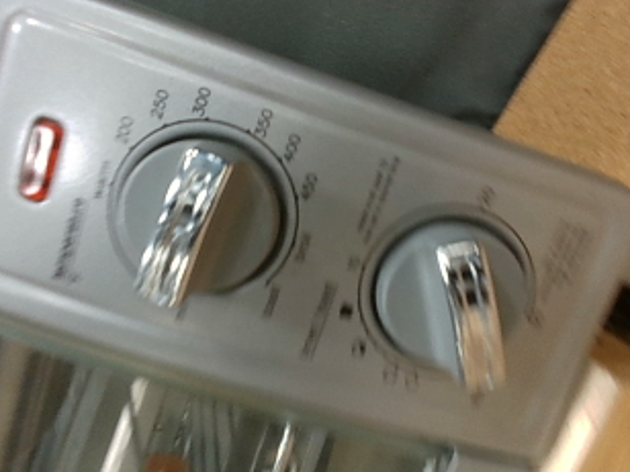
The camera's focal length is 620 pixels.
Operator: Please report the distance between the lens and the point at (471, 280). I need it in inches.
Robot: The camera is 5.2 in from the point at (471, 280).
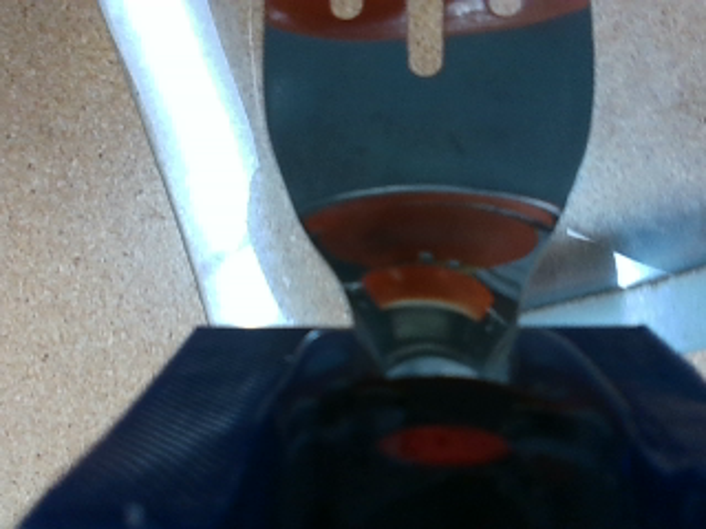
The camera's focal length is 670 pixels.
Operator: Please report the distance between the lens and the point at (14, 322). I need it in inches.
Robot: The camera is 11.0 in from the point at (14, 322).
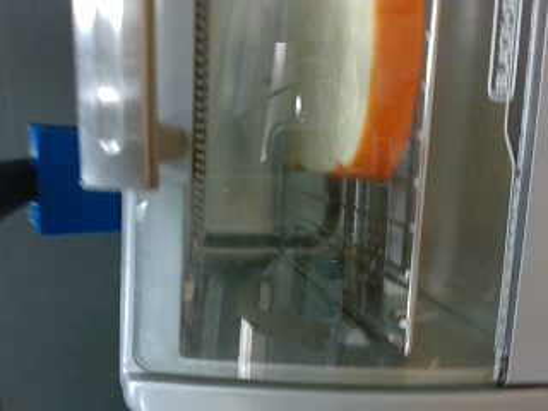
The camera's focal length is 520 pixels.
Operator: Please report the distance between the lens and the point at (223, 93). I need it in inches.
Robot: The camera is 15.8 in from the point at (223, 93).
